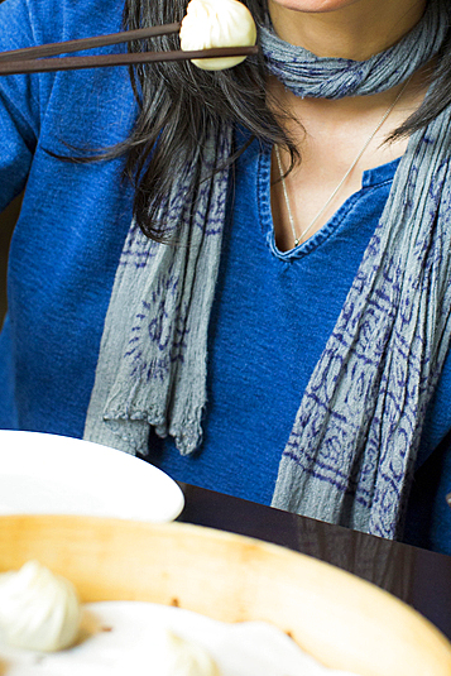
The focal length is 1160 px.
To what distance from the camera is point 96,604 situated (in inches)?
26.2

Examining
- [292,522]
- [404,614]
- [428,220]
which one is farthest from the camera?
[428,220]

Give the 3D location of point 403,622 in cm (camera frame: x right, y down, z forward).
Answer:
(9, 14, 59)

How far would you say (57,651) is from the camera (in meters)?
0.63

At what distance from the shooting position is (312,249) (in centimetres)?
135

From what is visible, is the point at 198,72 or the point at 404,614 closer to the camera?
the point at 404,614

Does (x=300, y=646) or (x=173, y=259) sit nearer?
(x=300, y=646)

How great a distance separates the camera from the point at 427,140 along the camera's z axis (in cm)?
134

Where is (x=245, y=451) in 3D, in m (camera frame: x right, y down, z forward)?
(0.02, 0.13, 1.38)

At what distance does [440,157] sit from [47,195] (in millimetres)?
479

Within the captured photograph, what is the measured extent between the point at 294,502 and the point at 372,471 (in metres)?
0.09

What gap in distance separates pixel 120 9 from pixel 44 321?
40 cm

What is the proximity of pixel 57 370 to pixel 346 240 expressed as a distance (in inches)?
15.3

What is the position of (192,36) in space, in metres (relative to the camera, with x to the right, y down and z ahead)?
(-0.03, -0.28, 1.04)

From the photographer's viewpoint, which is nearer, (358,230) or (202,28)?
(202,28)

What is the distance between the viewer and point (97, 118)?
1399 millimetres

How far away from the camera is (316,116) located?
4.63 feet

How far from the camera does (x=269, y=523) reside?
955 millimetres

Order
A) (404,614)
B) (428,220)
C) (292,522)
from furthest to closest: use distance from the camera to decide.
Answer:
(428,220), (292,522), (404,614)

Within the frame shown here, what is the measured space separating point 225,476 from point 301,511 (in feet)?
0.34

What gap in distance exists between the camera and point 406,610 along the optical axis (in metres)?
0.60

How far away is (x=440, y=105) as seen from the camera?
133cm

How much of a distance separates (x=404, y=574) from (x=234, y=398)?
501 mm
